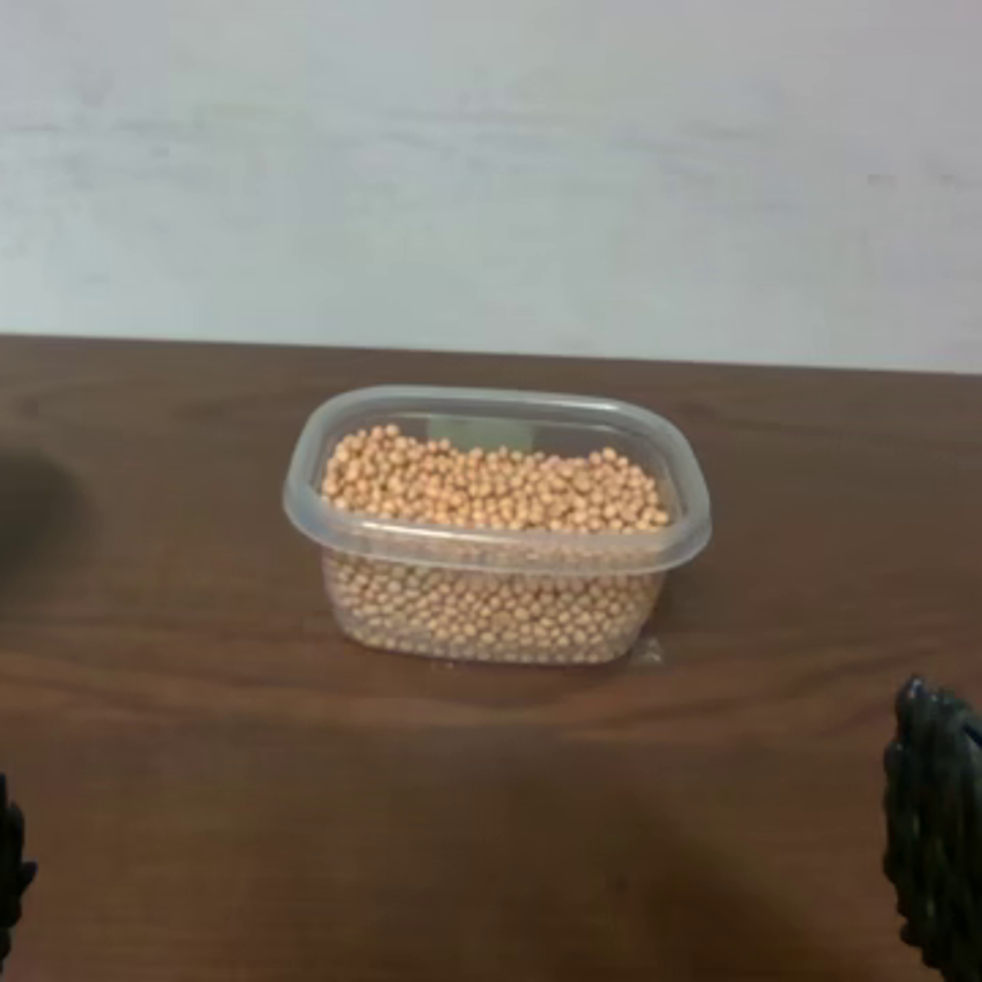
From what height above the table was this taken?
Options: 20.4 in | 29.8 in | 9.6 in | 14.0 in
9.6 in
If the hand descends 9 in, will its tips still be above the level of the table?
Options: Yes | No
No
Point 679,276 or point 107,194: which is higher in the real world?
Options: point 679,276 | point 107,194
point 107,194
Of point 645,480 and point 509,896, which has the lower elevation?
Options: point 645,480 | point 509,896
point 509,896
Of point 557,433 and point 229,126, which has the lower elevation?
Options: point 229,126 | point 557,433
point 557,433
